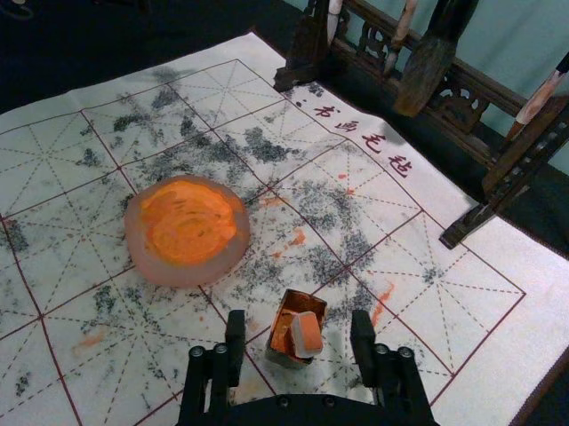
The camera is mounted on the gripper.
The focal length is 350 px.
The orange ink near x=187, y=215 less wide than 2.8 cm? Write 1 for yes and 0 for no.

0

